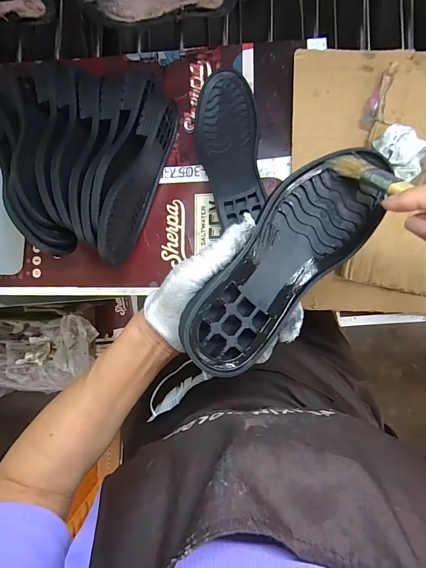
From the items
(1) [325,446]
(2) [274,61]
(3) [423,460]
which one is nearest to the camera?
(1) [325,446]

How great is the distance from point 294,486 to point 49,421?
0.222 m

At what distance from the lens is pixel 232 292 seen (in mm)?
243

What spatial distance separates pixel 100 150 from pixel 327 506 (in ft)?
1.253

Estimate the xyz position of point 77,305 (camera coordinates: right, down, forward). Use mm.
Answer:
(-411, 63, 992)

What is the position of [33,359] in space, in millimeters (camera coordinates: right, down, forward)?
(-565, 237, 1039)

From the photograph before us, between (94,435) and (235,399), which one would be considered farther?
(235,399)

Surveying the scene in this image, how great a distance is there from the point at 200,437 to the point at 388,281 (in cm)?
28.2

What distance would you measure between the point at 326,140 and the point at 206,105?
159 mm

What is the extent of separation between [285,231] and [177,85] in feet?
1.005

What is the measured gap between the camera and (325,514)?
0.183 m

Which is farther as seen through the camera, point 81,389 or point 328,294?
point 328,294

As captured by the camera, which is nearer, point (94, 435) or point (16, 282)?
point (94, 435)

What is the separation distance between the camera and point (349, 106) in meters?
0.394

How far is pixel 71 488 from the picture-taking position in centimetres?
30.9

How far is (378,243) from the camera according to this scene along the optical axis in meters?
0.377

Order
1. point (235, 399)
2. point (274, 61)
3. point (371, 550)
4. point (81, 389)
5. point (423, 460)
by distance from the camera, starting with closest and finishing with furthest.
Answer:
1. point (371, 550)
2. point (423, 460)
3. point (81, 389)
4. point (235, 399)
5. point (274, 61)

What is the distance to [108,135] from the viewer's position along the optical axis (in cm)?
37.5

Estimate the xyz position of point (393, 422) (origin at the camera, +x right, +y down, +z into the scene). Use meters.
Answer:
(0.612, 0.469, 1.124)

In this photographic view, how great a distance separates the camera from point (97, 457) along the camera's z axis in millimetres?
316

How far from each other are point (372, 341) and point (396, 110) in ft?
3.056

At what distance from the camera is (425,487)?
0.686 ft

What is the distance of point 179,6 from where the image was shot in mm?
440
